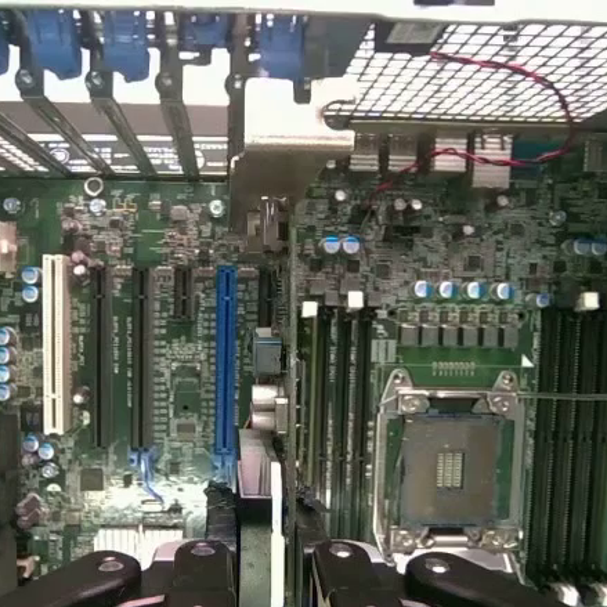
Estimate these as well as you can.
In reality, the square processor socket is 2.2 inches wide.
